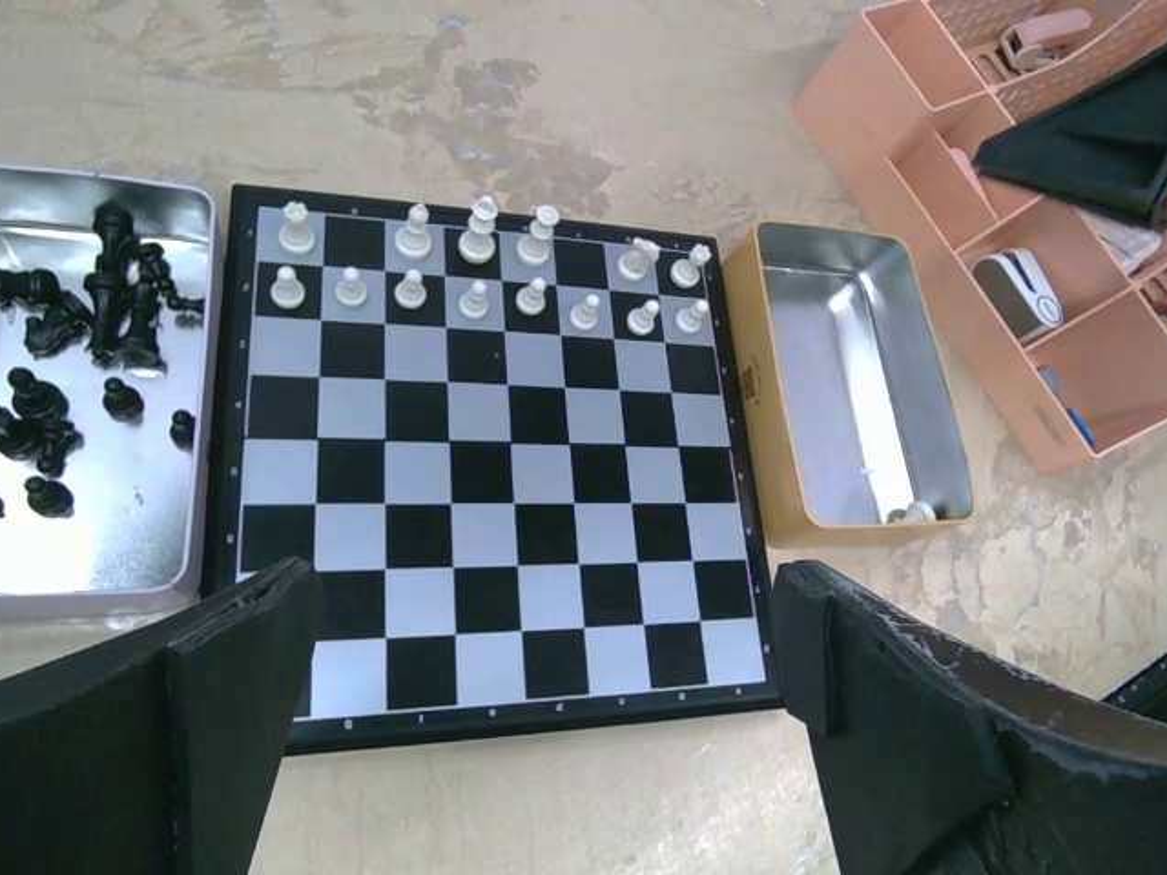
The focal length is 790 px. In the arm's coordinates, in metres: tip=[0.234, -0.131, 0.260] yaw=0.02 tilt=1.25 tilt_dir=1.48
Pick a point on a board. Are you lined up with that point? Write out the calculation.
Board: pixel (491, 463)
Spot straight below the gripper: (424, 693)
Gap right in the image ≈ 0.024 m
Gap up in the image ≈ 0.112 m
Image right, in the arm's axes = (cos(yaw), sin(yaw)) = (cos(0.02), sin(0.02)) = (1.000, 0.020)
Image up, in the arm's axes = (-sin(yaw), cos(yaw)) = (-0.020, 1.000)
Move = gap right × image right + gap up × image up = 0.024 × (1.000, 0.020) + 0.112 × (-0.020, 1.000) = (0.022, 0.112) m
Goal = tip + move = (0.234, -0.131) + (0.022, 0.112) = (0.256, -0.019) m
Distance to move = √(0.022² + 0.112²) = 0.114 m
Lined up (within 0.02 m)? 0.114 ≥ 0.02, so no
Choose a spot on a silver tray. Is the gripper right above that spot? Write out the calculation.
Silver tray: pixel (99, 564)
Spot straight below the gripper: (424, 693)
Gap right in the image ≈ -0.144 m
Gap up in the image ≈ 0.051 m
Image right, in the arm's axes = (cos(yaw), sin(yaw)) = (cos(0.02), sin(0.02)) = (1.000, 0.020)
Image up, in the arm's axes = (-sin(yaw), cos(yaw)) = (-0.020, 1.000)
Move = gap right × image right + gap up × image up = -0.144 × (1.000, 0.020) + 0.051 × (-0.020, 1.000) = (-0.145, 0.048) m
Goal = tip + move = (0.234, -0.131) + (-0.145, 0.048) = (0.089, -0.083) m
Distance to move = √((-0.145)² + 0.048²) = 0.153 m
Lined up (within 0.02 m)? 0.153 ≥ 0.02, so no
